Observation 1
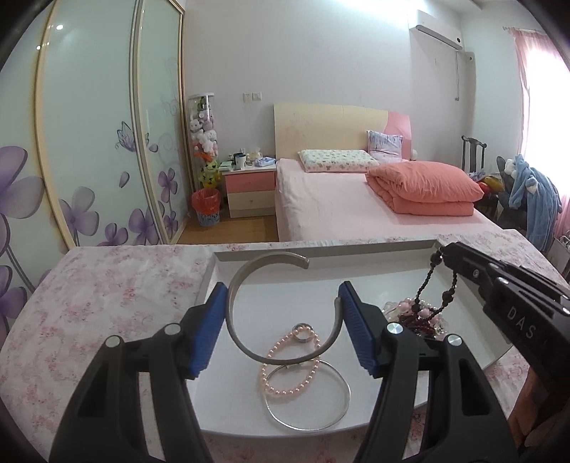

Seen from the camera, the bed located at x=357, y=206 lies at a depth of 46.6 in.
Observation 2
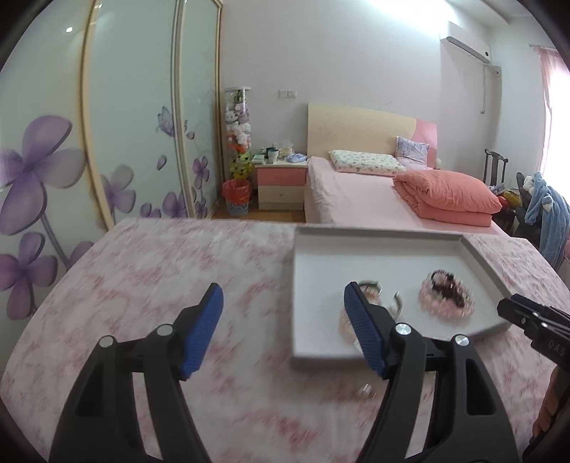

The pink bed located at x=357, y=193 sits 54.3 in from the camera.
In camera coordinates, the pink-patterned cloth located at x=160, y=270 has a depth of 11.2 in.
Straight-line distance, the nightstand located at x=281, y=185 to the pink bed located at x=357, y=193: 31.4 in.
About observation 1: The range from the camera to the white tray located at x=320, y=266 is 11.0 in.
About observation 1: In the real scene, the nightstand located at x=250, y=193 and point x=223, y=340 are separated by 70.7 in, point to point.
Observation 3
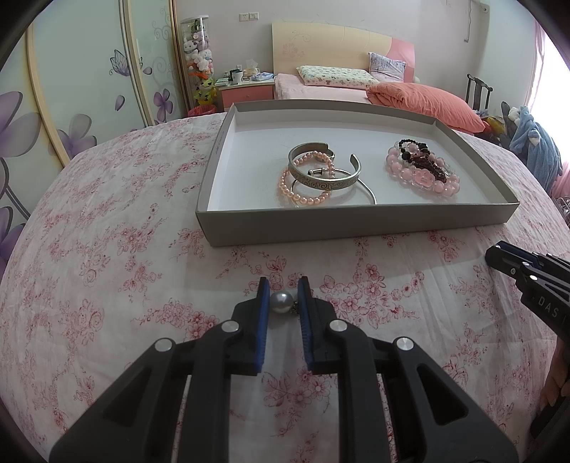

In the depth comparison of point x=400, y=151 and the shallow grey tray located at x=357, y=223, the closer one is the shallow grey tray located at x=357, y=223.
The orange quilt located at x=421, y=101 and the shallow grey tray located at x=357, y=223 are 48.3 in apart.
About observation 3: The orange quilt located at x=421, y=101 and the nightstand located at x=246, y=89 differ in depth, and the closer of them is the orange quilt.
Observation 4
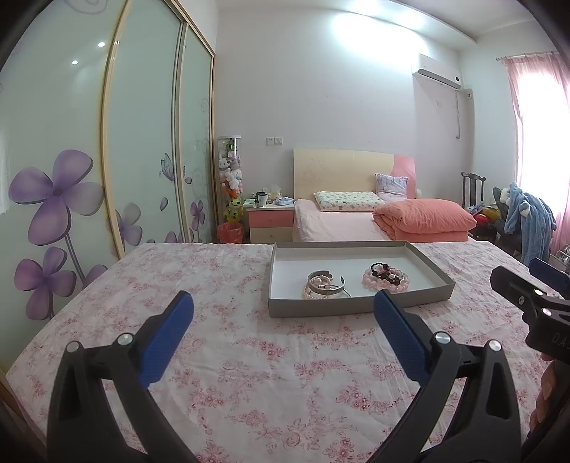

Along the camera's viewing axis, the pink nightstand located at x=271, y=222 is 85.5 in out.
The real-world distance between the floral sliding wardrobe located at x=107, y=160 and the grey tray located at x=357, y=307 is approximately 40.7 in.
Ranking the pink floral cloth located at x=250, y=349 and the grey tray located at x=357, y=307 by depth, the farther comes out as the grey tray.
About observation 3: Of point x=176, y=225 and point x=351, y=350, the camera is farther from point x=176, y=225.
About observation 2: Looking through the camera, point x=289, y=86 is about 71.2 in away.
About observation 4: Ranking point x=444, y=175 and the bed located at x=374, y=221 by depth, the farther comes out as point x=444, y=175.
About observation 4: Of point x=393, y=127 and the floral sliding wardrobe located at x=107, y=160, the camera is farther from point x=393, y=127.
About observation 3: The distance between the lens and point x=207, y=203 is 5.6 in.
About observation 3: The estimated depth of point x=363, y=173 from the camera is 8.0 in.
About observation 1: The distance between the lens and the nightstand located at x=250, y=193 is 75.3 in.
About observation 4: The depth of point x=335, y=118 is 85.5 in.
